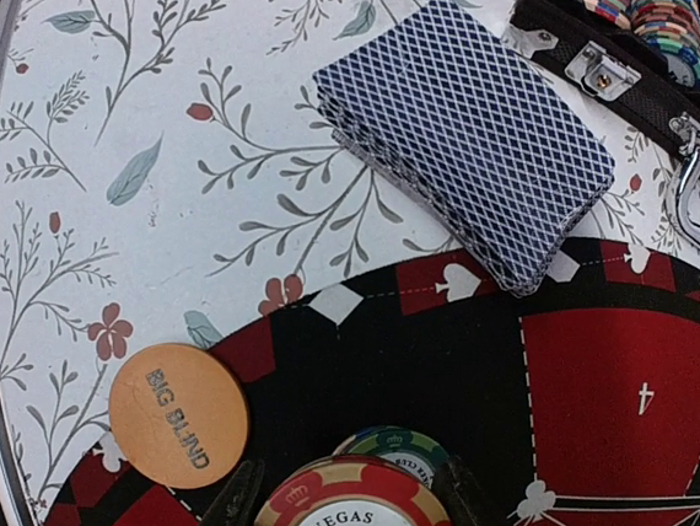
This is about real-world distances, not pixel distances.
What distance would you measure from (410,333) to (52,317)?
0.421 ft

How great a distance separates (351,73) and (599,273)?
11.6 cm

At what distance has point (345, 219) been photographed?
14.0 cm

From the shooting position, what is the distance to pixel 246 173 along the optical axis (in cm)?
14.0

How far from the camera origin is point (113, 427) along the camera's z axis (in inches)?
4.56

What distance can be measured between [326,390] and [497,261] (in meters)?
0.065

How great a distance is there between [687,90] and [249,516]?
21.1 cm

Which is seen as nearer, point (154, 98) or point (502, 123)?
point (502, 123)

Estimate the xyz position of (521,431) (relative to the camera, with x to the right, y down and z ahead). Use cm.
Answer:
(6.0, 5.9, 13.0)

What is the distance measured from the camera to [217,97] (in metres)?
0.144

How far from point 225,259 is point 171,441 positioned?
0.062m

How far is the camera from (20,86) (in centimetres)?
13.8

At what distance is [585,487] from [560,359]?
54mm

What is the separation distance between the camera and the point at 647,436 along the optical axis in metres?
0.133

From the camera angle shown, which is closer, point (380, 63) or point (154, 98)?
point (380, 63)

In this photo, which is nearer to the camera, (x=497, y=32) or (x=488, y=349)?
(x=488, y=349)

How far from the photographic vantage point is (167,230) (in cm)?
13.4

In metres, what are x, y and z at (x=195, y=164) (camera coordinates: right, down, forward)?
(-0.054, -0.035, 0.139)

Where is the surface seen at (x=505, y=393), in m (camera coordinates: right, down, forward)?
(0.053, 0.045, 0.132)

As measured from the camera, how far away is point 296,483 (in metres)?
0.070

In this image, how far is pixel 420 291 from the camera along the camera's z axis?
0.445 feet
